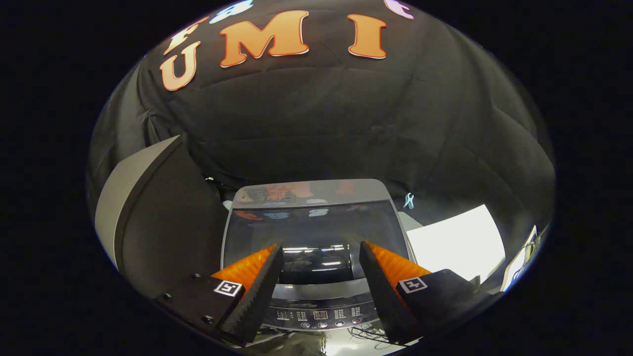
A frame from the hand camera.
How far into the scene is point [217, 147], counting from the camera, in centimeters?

Approximately 77.1 cm.

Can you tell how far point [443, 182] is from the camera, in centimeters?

The depth is 80.5 cm.

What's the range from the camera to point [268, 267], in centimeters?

The depth is 10.7 cm.

